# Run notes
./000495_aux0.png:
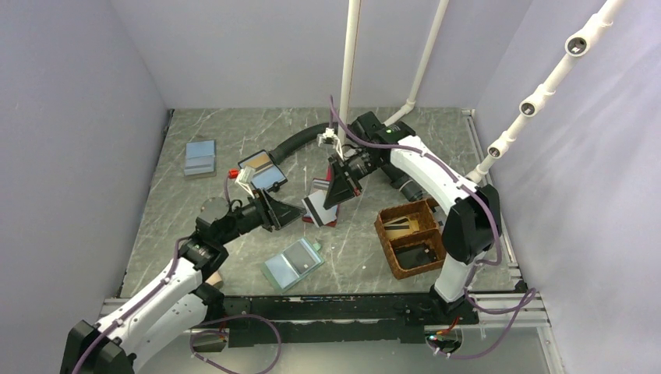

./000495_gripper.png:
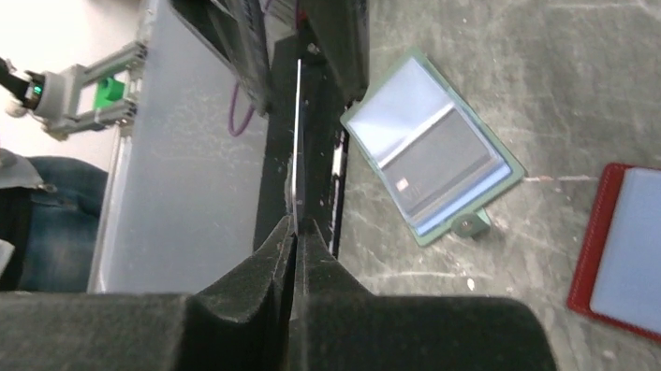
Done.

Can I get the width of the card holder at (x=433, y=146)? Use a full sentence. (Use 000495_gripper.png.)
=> Edge to edge, the card holder at (x=433, y=146) spans 9.8 cm.
